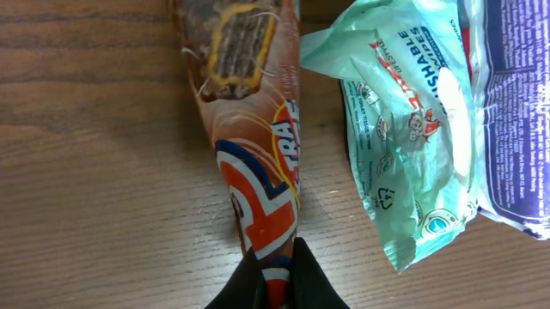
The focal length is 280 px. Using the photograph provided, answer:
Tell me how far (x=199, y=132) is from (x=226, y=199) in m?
0.036

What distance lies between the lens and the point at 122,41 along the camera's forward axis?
122mm

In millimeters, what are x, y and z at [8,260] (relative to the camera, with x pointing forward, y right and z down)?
(134, -131, 51)

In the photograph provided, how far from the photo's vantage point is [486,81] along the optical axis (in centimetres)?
10.2

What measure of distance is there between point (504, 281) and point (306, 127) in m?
0.159

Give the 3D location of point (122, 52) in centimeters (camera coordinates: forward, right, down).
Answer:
(12.3, -6.9, -4.5)

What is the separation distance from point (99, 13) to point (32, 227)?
10.6cm

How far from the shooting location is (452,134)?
10.2cm

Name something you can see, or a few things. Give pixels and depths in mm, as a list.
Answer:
- orange-and-brown snack bar (253, 129): 74 mm
- green packet (404, 129): 105 mm

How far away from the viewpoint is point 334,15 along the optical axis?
13.0cm

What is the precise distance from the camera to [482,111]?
10.5 centimetres

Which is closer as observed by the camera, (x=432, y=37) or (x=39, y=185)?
(x=432, y=37)

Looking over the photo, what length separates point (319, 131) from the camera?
0.139 metres

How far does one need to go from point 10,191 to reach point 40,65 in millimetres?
61

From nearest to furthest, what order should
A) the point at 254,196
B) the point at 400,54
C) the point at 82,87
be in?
the point at 254,196
the point at 400,54
the point at 82,87

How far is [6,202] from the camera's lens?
5.09 inches

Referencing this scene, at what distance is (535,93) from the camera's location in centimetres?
9.3

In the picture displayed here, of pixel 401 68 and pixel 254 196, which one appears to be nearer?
pixel 254 196
